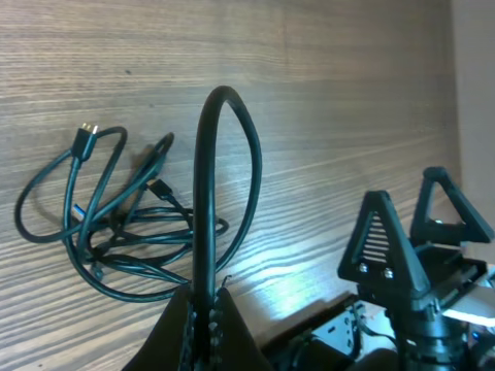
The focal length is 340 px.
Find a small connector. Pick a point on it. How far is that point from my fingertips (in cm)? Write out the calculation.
Where the fingertips would meet: at (201, 304), depth ≈ 9.5 cm
Small connector: at (86, 135), depth ≈ 31.7 cm
Ahead = object depth - fingertip depth = 31.7 - 9.5 = 22.2 cm
Right of the fingertips ≈ -11.2 cm
Down from the fingertips ≈ -8.2 cm
Straight-line distance = √(ahead² + right² + down²) = √(22.2² + (-11.2)² + (-8.2)²) = 26.2 cm
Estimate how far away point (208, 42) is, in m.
0.396
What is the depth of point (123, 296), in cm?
34.1
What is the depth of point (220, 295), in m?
0.086
